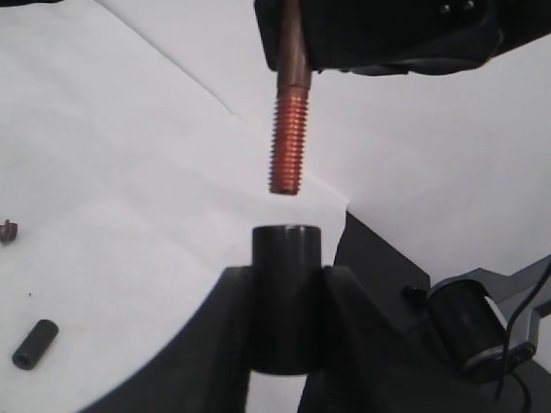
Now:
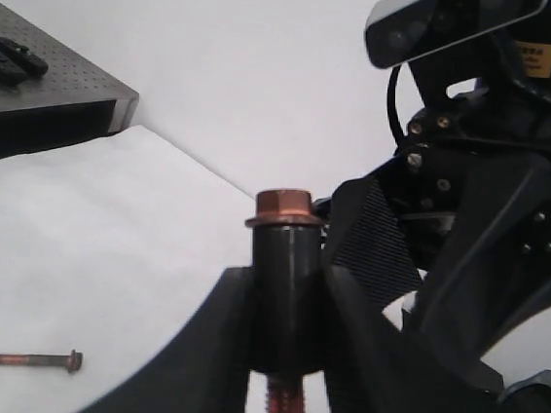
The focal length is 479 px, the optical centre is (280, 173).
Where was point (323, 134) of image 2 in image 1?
hidden
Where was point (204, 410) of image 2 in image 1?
on the gripper
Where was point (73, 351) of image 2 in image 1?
[7, 220]
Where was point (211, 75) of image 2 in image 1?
out of view
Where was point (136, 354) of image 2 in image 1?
[77, 230]
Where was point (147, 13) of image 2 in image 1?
out of view
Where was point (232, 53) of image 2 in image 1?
out of view
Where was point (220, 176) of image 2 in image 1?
[175, 64]
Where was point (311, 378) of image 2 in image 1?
hidden
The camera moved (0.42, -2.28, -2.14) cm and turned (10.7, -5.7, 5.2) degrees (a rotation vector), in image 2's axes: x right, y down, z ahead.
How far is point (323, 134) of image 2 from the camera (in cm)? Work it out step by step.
Same point in image 1: hidden, so can't triangulate
Depth ~ 79.3 cm
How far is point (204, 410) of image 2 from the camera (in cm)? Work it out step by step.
Same point in image 1: it moves with the camera, so can't triangulate
Depth ~ 6.2 cm
